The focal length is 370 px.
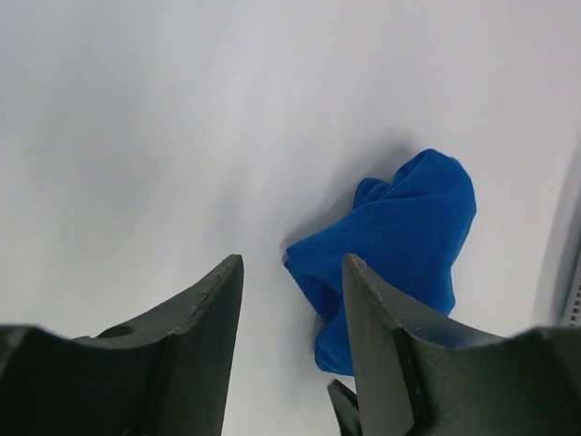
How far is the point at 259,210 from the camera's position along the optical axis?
0.948 feet

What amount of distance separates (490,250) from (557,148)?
0.182 m

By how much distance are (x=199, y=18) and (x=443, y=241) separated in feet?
0.837

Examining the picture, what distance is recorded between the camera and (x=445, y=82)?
37.8 cm

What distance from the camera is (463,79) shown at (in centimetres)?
39.0

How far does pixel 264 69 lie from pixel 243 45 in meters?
0.023

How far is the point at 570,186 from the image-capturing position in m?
0.488

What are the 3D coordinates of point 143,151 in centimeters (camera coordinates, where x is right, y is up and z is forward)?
(-10.1, 4.5, 25.0)

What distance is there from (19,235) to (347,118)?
255mm

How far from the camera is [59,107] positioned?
0.746ft

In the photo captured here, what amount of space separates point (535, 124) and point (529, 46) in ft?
0.313

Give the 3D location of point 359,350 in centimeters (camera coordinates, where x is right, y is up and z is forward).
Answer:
(2.1, -4.1, 11.3)

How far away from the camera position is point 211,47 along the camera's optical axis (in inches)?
10.48

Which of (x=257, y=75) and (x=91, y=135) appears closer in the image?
(x=91, y=135)

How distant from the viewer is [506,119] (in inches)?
16.61

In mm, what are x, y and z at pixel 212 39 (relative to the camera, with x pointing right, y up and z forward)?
(-57, 130, 266)

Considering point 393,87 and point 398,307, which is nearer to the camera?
point 398,307

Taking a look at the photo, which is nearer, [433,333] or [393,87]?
[433,333]

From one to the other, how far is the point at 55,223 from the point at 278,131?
168 millimetres

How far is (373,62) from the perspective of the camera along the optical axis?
0.333 m

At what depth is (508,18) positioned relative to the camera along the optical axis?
1.393 ft

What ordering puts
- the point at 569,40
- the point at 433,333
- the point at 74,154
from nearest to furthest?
1. the point at 433,333
2. the point at 74,154
3. the point at 569,40

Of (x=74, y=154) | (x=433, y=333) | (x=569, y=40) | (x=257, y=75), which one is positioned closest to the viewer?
(x=433, y=333)
